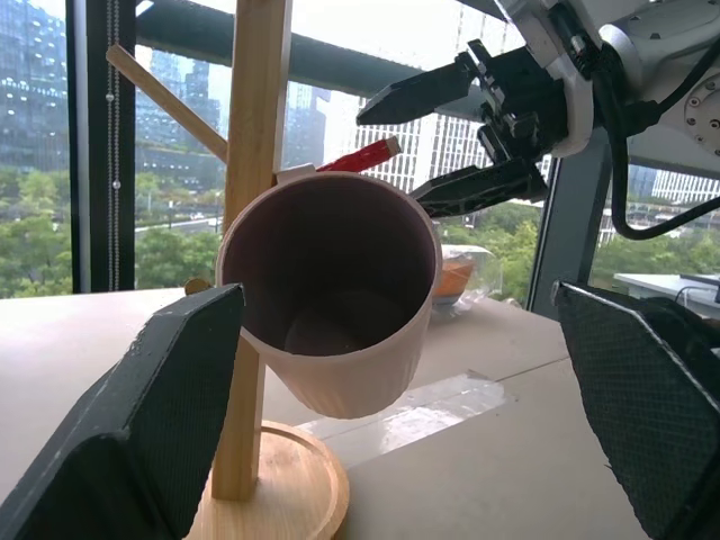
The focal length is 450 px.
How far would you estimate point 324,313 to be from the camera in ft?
0.707

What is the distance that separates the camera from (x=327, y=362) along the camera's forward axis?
0.423 ft

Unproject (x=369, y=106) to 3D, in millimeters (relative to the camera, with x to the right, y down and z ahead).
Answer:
(5, -98, 260)

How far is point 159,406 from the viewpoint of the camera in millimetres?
62

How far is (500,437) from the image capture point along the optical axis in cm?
36.0

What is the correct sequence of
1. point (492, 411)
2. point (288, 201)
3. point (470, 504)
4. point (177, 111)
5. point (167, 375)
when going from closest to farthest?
point (167, 375) < point (288, 201) < point (177, 111) < point (470, 504) < point (492, 411)

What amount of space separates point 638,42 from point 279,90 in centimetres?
18.9

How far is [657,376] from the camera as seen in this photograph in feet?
0.217

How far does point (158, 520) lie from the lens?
6.2cm

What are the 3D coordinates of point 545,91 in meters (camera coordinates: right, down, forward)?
(0.096, -0.095, 0.230)

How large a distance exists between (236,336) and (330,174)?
8.6 cm

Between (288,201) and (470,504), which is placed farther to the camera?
(470,504)

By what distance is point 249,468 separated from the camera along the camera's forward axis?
248 mm

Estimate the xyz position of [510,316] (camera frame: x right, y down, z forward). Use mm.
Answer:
(239, 70, 709)

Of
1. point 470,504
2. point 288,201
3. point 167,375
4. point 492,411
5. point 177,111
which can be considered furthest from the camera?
point 492,411

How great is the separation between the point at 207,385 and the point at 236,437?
184 millimetres

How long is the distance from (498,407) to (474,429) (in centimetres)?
5.1

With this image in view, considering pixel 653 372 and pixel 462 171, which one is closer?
pixel 653 372

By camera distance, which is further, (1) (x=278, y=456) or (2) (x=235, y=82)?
(1) (x=278, y=456)

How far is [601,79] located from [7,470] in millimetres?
390

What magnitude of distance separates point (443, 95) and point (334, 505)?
0.814 feet

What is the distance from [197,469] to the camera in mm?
73

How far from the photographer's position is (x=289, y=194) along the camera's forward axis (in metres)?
0.168
